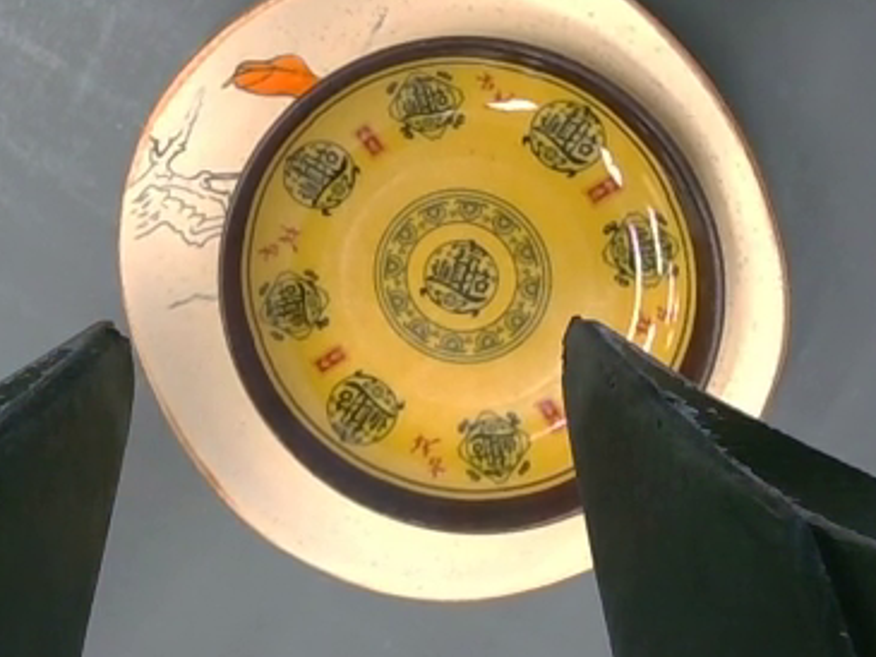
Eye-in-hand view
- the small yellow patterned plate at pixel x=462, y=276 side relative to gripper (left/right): right
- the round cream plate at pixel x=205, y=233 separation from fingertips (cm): 17
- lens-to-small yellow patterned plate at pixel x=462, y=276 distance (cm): 29
